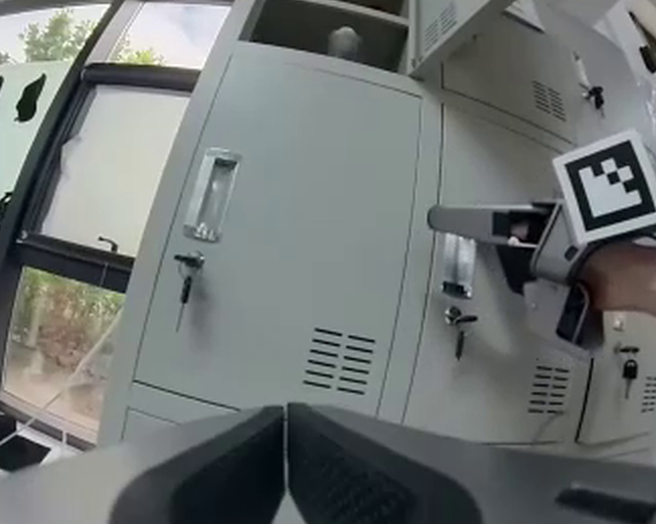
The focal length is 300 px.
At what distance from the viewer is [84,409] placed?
0.832m

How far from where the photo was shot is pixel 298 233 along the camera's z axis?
1.037 feet

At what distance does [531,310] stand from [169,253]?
0.340 metres

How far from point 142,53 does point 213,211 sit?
1420 mm

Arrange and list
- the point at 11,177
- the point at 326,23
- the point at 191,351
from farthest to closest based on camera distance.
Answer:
the point at 11,177, the point at 326,23, the point at 191,351

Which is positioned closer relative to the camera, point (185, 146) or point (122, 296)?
point (185, 146)

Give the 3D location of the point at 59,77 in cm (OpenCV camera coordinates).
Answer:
(-122.8, -88.8, 97.3)

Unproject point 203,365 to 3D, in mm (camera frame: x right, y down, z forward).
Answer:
(-121, 104, 277)

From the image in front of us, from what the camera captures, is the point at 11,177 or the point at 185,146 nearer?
the point at 185,146

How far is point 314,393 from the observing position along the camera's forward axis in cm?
29.3

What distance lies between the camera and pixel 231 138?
0.319 m

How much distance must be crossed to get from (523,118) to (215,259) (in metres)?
0.478

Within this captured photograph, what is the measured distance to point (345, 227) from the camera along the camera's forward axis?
0.327 m

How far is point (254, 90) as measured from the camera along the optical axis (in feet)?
1.097

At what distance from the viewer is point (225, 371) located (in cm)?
28.0

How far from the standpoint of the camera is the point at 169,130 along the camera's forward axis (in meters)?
1.022

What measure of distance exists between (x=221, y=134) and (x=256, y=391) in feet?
0.926

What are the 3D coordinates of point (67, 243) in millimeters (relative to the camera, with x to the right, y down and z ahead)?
(-919, -66, 855)

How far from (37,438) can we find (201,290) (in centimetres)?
107.7

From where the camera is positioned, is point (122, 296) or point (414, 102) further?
point (122, 296)

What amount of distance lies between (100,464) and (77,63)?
5.393 ft

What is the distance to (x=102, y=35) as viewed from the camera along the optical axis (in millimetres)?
980

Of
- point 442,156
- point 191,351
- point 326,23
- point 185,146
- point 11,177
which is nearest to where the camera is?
point 191,351
